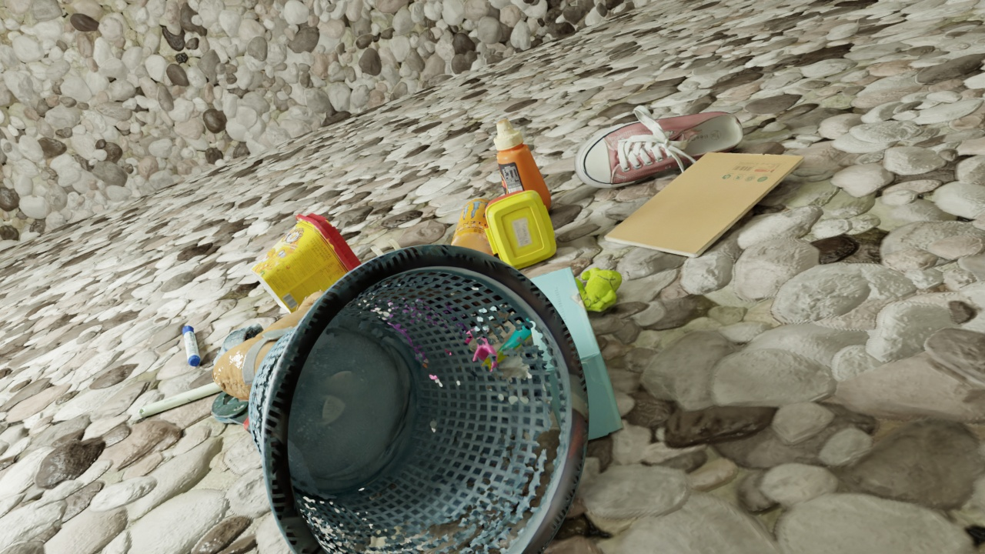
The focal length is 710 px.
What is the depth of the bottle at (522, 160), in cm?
102.2
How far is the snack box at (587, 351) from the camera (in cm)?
61.6
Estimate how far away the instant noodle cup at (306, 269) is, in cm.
103.4
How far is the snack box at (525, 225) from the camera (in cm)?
90.8
